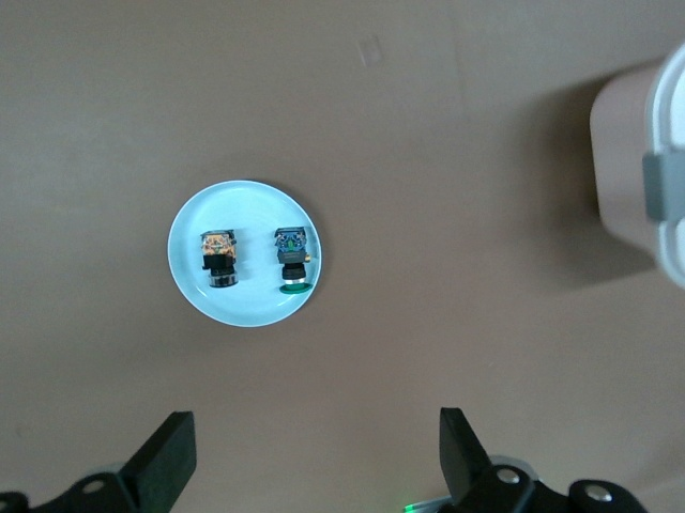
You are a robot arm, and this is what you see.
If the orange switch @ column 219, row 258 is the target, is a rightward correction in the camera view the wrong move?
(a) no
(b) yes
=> b
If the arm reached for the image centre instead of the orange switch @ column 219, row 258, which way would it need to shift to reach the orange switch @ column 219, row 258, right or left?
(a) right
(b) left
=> b
